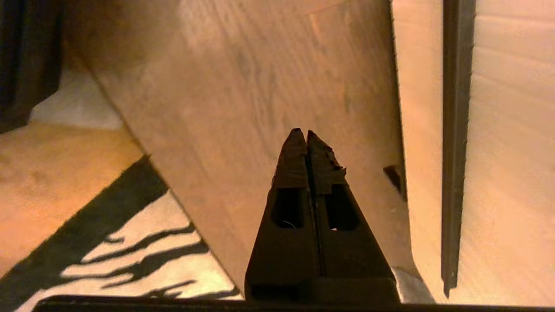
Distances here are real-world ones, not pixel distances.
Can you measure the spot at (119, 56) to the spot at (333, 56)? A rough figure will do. 34 centimetres
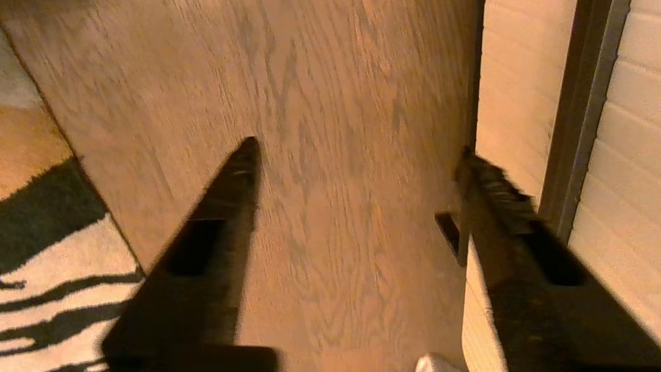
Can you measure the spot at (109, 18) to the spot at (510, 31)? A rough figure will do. 37 centimetres
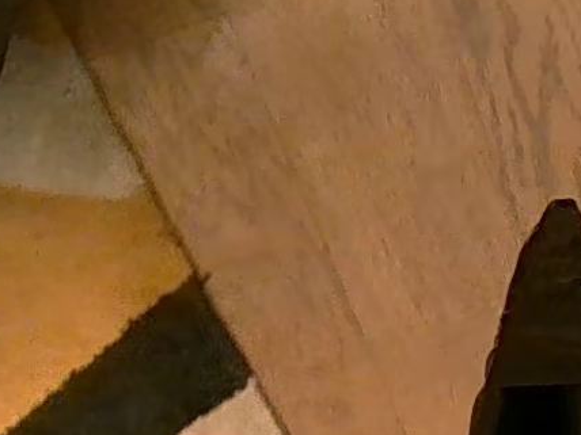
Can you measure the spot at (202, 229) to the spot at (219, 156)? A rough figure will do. 5 centimetres
